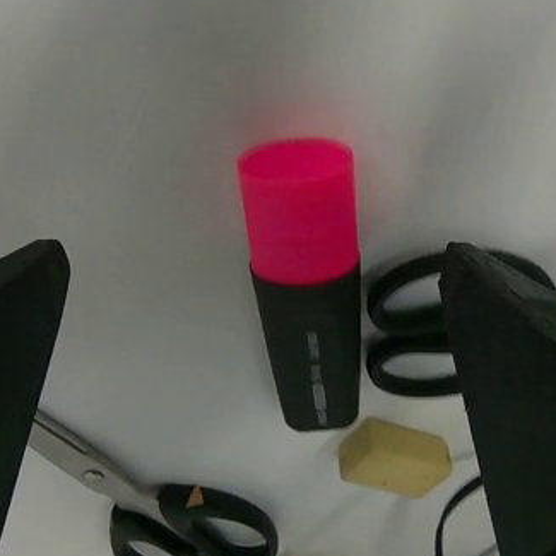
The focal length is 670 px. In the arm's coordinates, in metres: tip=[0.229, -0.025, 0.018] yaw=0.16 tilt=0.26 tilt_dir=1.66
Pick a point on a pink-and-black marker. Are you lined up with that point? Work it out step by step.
Pink-and-black marker: at (300, 291)
Spot straight below the gripper: (250, 235)
Gap right in the image ≈ 0.012 m
Gap up in the image ≈ -0.016 m
Image right, in the arm's axes = (cos(yaw), sin(yaw)) = (cos(0.16), sin(0.16)) = (0.987, 0.159)
Image up, in the arm's axes = (-sin(yaw), cos(yaw)) = (-0.159, 0.987)
Move = gap right · image right + gap up · image up = 0.012 · (0.987, 0.159) + (-0.016) · (-0.159, 0.987) = (0.014, -0.014) m
New position = tip + move = (0.229, -0.025) + (0.014, -0.014) = (0.243, -0.039) m
Length of the move = √(0.014² + (-0.014)²) = 0.01980 m
Lined up (within 0.02 m)? 0.01980 < 0.02, so yes
